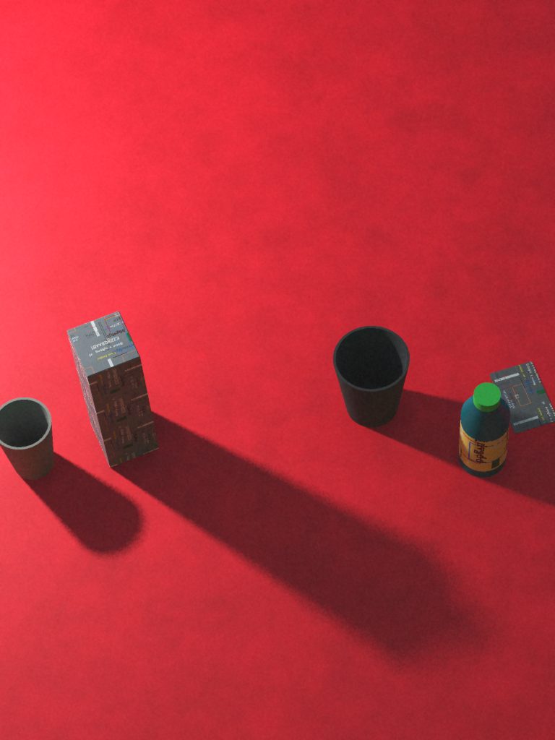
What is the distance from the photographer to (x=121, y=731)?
2.197m

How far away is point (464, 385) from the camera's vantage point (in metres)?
2.400

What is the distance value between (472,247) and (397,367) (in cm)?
23.4

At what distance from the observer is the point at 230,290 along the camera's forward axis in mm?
2486

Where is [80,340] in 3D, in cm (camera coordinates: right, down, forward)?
(-21.5, -3.3, 221.3)

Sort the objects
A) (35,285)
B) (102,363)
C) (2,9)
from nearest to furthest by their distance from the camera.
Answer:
(102,363)
(35,285)
(2,9)

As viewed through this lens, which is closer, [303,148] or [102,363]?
[102,363]

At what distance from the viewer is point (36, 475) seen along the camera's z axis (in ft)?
7.723

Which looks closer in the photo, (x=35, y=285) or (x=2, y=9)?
(x=35, y=285)

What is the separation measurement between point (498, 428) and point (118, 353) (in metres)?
0.430

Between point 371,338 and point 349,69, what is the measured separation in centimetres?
47.9

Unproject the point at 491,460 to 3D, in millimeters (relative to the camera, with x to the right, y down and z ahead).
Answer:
(244, 103, 2303)

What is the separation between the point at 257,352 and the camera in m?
2.438

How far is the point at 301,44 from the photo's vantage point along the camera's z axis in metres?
2.681

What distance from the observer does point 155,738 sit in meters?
2.191

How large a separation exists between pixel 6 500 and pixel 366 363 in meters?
0.448

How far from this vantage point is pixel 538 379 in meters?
2.399
